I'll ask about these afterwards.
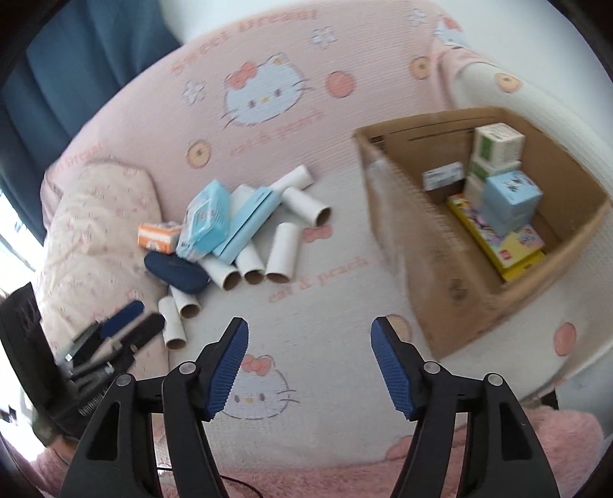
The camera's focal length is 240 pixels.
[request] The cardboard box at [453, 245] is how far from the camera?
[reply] roughly 0.141 m
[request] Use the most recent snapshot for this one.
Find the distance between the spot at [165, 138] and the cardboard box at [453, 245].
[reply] roughly 0.540 m
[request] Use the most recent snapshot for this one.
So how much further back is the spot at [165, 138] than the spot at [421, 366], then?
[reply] roughly 0.323 m
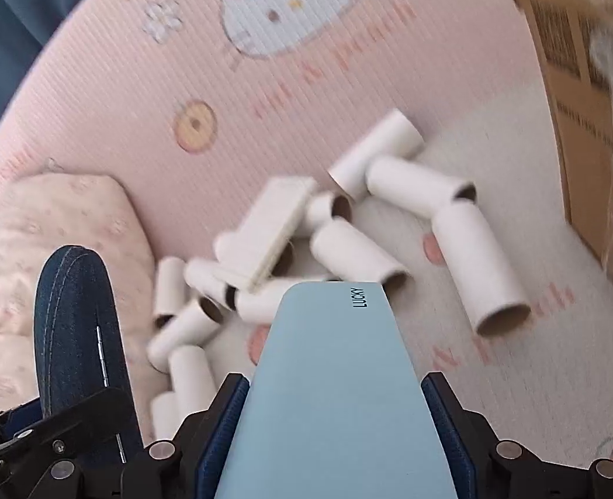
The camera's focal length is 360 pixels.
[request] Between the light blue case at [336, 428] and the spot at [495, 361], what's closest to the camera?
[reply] the light blue case at [336, 428]
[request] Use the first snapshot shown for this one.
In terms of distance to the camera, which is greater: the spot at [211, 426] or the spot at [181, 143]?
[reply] the spot at [181, 143]
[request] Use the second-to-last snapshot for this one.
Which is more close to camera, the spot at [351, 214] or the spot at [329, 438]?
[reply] the spot at [329, 438]
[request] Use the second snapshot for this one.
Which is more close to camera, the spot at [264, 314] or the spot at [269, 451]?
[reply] the spot at [269, 451]
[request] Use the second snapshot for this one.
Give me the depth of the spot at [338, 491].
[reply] roughly 0.063 m
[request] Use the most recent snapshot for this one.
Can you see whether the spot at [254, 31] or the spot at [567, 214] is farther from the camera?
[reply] the spot at [254, 31]
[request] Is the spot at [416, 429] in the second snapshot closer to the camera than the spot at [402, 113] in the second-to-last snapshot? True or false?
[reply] true
